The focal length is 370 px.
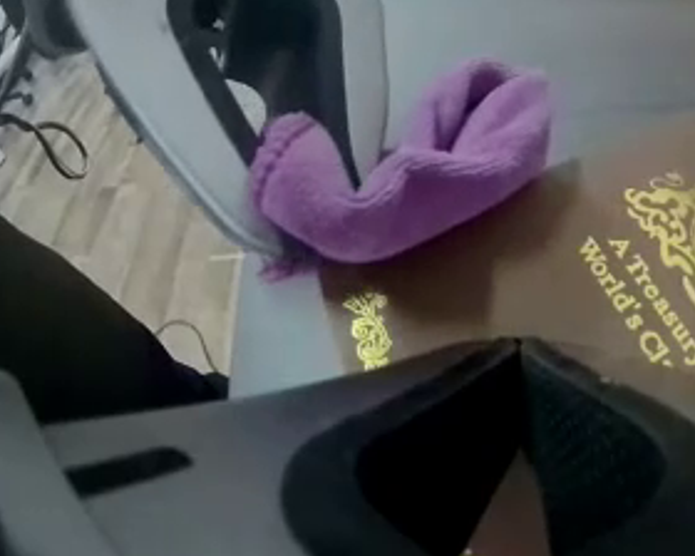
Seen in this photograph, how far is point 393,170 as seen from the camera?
0.296 ft

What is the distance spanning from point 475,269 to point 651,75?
0.224 m

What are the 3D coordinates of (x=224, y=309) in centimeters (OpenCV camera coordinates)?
(-33.1, 8.9, 111.4)

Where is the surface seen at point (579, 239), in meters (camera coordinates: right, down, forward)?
(0.080, -0.010, 0.115)

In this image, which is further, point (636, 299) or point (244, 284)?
point (244, 284)

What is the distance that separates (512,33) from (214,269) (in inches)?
42.66

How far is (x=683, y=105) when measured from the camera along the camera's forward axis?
0.162m

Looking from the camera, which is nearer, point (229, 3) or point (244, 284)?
point (229, 3)

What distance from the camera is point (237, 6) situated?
0.114 meters

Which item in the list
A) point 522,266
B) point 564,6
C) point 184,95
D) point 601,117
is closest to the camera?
point 184,95

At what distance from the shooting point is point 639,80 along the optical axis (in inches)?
7.07

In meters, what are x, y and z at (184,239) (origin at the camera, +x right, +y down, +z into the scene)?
(-0.510, -0.099, 1.253)

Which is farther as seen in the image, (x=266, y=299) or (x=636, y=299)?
(x=266, y=299)

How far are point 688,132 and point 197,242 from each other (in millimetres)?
1279

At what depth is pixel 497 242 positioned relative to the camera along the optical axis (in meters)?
0.126

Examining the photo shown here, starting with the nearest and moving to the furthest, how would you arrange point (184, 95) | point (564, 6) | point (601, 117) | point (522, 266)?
point (184, 95)
point (522, 266)
point (601, 117)
point (564, 6)

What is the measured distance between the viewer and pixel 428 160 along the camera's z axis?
0.090 meters

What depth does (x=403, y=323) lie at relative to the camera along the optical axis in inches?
4.93

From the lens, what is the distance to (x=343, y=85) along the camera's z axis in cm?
11.1

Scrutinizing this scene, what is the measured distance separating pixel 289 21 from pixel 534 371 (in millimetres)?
139

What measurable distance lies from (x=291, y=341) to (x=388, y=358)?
0.070 metres

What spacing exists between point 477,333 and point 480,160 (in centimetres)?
5.5

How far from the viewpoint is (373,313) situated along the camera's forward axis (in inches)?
5.10
